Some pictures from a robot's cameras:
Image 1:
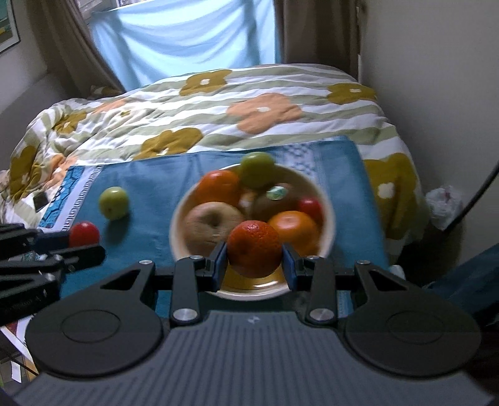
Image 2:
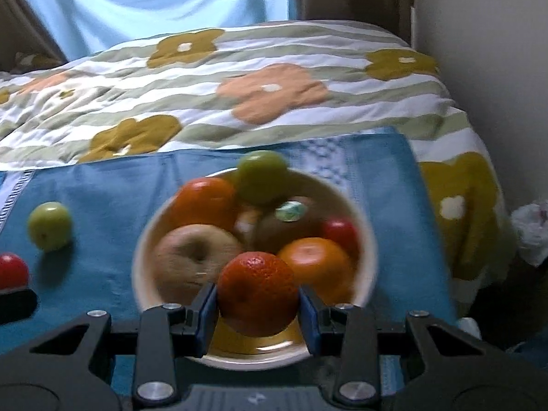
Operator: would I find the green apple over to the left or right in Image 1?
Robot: left
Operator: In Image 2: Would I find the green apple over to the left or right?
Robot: left
